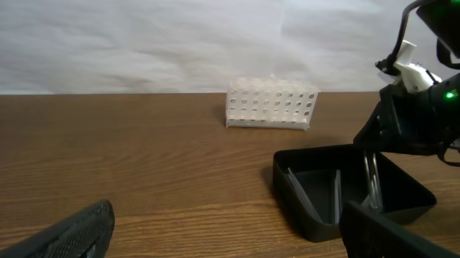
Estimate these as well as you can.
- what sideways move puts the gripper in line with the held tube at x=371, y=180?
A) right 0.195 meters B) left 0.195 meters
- A
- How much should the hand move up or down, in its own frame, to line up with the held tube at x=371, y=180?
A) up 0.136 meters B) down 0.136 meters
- B
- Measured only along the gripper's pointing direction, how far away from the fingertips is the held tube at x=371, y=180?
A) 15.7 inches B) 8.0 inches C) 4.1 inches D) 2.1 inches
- B
